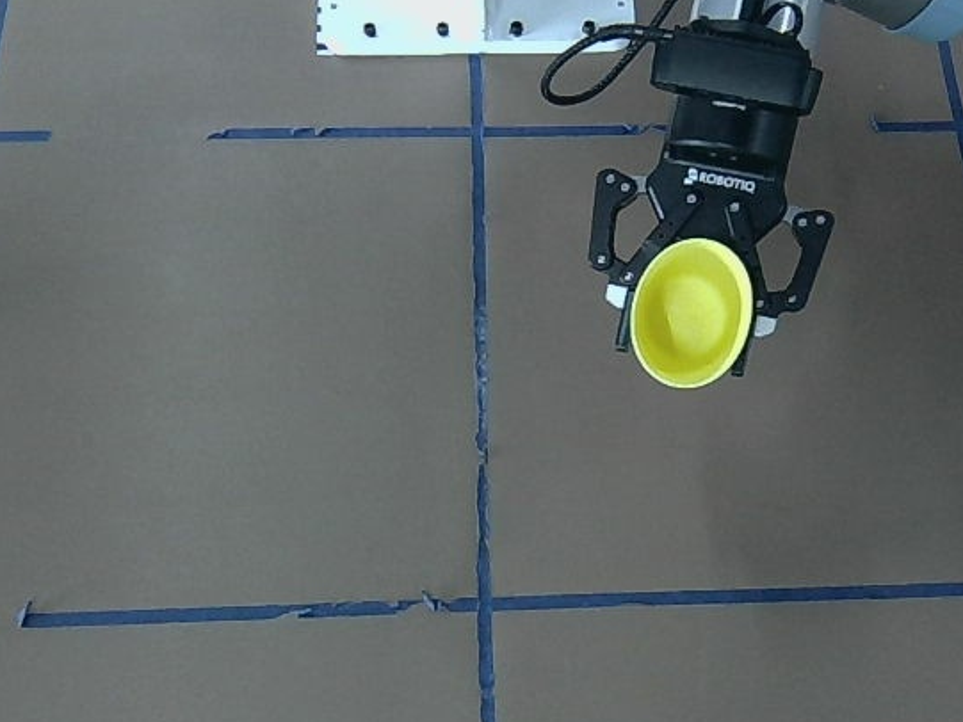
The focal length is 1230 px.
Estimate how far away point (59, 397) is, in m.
0.881
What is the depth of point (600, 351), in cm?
91.9
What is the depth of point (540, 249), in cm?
95.0
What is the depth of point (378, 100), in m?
1.006
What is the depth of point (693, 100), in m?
0.697
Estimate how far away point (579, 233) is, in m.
0.960
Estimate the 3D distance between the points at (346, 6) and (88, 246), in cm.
29.7
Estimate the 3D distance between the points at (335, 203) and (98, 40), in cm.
25.7
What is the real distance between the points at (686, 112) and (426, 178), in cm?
32.6
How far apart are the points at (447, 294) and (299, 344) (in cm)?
11.6
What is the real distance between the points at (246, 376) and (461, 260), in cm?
18.5
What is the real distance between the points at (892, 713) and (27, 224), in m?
0.731
